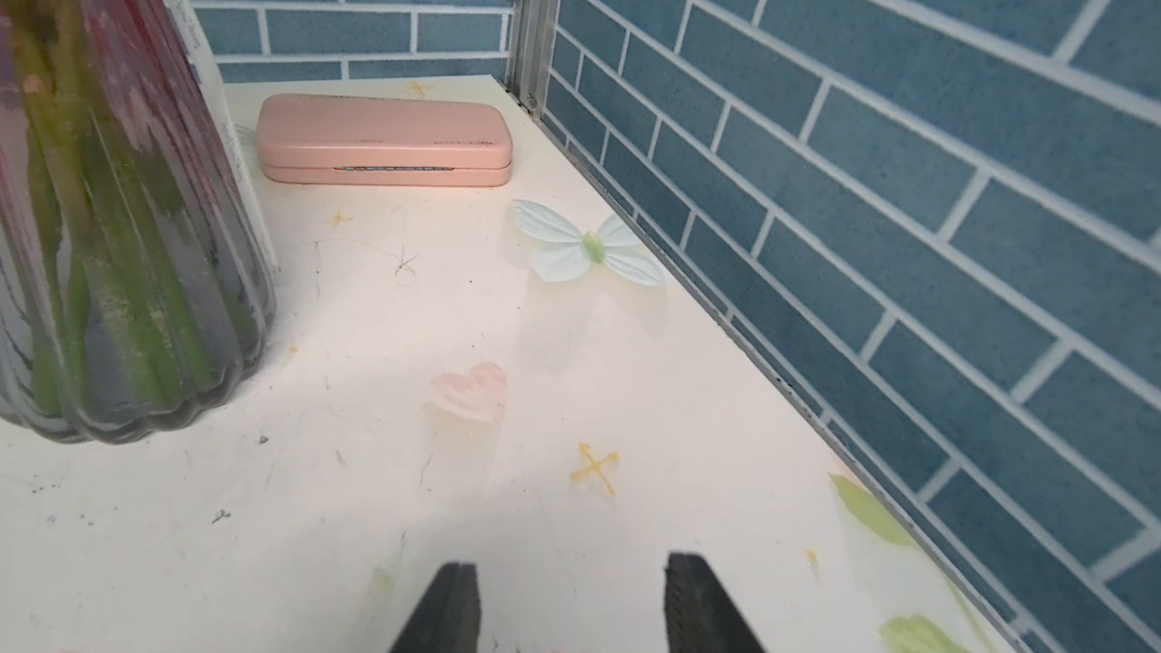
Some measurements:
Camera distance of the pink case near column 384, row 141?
38.3 centimeters
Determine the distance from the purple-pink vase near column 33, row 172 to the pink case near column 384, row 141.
22.8 centimeters
